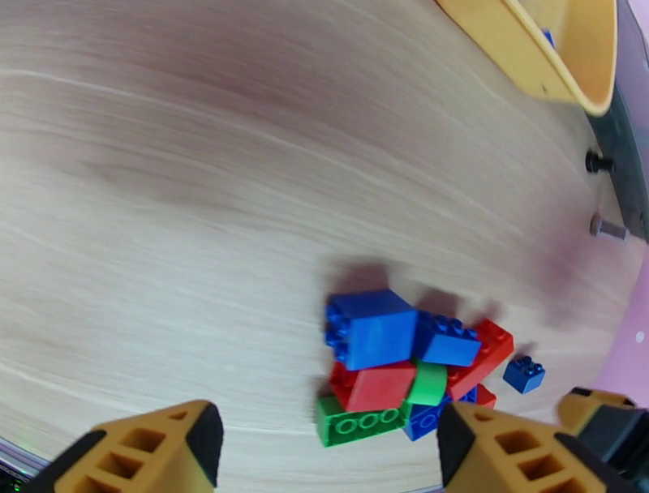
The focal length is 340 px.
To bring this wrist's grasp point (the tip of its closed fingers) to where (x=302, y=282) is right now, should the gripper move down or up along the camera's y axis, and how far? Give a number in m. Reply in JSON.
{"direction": "up", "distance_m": 0.033}

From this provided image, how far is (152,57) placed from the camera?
125 millimetres

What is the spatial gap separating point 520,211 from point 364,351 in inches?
6.46

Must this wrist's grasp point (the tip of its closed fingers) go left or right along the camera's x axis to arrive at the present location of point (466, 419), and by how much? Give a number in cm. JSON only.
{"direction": "right", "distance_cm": 3.4}

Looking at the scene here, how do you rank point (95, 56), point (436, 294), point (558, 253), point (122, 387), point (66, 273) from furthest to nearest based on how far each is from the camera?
point (558, 253), point (436, 294), point (122, 387), point (66, 273), point (95, 56)

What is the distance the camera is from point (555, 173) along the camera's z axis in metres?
0.24

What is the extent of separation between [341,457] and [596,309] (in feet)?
1.26

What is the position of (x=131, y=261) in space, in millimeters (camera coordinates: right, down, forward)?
(-98, 4, 150)

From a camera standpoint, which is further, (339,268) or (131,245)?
(339,268)

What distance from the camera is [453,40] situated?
0.17 meters

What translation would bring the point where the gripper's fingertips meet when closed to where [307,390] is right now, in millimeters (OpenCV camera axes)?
(-15, 39, 117)

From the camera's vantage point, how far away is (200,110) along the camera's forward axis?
5.59 inches

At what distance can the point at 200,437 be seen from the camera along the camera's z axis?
7.5 centimetres

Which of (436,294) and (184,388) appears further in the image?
(436,294)

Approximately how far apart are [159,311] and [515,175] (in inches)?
9.87

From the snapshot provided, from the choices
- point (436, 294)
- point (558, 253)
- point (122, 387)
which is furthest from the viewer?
point (558, 253)

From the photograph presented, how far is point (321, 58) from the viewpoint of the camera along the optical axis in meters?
0.15

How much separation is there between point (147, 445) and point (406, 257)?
0.17 m

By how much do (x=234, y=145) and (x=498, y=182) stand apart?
0.18 metres

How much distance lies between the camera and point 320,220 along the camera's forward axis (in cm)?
17.8

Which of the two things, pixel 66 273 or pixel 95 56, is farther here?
pixel 66 273

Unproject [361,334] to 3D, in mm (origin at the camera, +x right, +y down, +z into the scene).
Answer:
(17, 41, 169)

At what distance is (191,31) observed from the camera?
0.417ft

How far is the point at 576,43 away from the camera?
0.18 meters

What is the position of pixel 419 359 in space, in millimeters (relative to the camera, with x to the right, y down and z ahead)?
(59, 68, 205)

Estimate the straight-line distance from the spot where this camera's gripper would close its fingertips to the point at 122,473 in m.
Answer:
0.06

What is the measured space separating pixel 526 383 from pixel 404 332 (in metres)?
0.18
